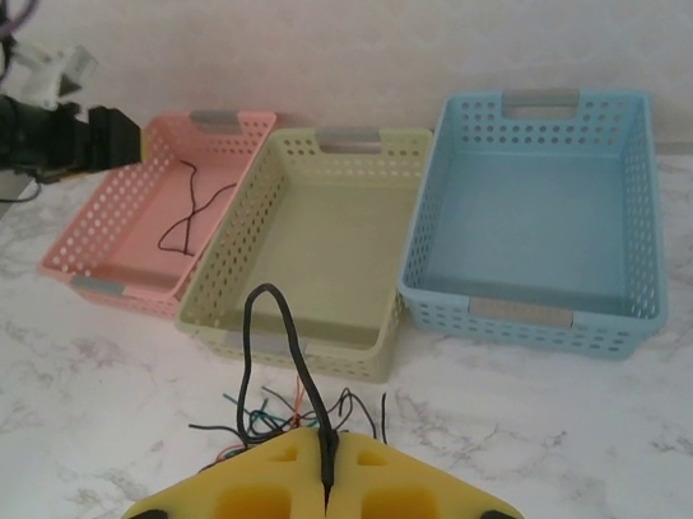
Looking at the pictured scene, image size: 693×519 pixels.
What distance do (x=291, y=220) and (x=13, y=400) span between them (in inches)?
15.41

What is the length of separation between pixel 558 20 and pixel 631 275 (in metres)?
0.27

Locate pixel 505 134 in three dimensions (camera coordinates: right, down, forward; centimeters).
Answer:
(18.9, -15.0, 61.2)

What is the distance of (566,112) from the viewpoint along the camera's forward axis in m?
0.57

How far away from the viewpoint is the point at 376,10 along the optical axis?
55.7cm

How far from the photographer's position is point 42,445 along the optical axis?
52.0 cm

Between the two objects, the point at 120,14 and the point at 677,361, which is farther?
the point at 120,14

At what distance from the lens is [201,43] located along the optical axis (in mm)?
642

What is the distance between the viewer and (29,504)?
0.48m

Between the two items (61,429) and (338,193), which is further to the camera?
(338,193)

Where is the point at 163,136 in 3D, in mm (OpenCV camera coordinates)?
(-270, -181, 730)

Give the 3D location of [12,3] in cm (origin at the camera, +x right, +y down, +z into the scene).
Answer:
(-45.0, -34.6, 65.6)

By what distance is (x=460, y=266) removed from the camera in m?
0.55

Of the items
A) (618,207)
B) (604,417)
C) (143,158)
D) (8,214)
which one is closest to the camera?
(604,417)

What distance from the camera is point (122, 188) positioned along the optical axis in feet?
2.21

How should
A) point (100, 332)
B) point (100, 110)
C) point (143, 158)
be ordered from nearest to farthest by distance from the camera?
1. point (100, 110)
2. point (143, 158)
3. point (100, 332)

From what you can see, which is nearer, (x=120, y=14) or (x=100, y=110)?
(x=100, y=110)

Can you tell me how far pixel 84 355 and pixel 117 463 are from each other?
6.05 inches

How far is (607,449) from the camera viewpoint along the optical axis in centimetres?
41.3

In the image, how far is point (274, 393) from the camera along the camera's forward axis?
0.50m

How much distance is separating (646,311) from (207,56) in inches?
22.89

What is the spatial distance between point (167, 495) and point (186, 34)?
2.224ft

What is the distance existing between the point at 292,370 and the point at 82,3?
0.54 metres
